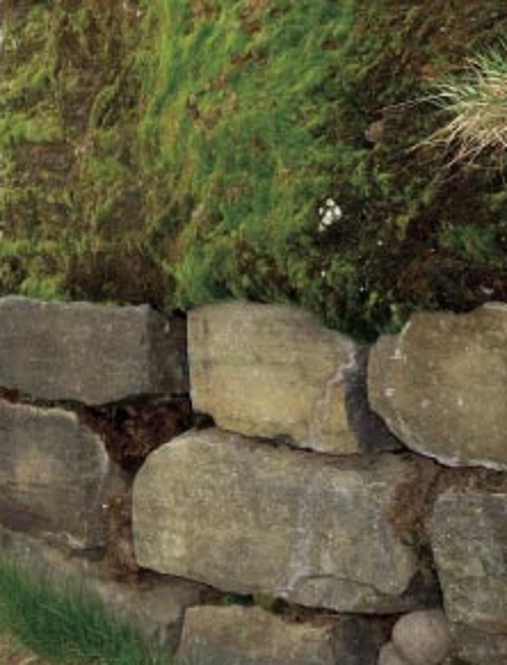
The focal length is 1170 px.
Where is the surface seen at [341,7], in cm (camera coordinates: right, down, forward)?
(21, -77, 275)

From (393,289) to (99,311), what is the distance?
44.0 inches

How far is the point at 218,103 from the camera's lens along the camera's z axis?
3.05m

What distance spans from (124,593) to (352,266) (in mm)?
1287

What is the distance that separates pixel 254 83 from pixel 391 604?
4.23 ft

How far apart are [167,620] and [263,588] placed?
418mm

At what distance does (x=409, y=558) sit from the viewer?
270cm

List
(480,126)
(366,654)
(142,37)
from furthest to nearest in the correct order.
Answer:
(142,37) → (366,654) → (480,126)

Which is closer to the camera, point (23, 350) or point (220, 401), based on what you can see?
point (220, 401)

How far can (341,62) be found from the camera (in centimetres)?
272

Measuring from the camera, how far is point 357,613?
9.33 feet

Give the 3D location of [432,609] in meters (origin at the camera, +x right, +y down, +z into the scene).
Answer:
(0.39, 0.61, 2.73)

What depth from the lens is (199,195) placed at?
3.10 metres

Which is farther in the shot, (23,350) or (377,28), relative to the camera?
(23,350)

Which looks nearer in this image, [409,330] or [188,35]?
[409,330]

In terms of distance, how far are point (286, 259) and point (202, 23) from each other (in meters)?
0.77

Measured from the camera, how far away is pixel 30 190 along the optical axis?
3.90m

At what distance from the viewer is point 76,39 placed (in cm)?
371

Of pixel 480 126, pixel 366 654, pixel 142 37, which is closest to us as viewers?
pixel 480 126

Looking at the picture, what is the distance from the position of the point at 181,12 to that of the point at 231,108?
0.41 meters

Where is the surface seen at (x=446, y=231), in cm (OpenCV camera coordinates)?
(41, -22, 251)

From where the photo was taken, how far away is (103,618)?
134 inches

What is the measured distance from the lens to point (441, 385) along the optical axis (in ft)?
8.35
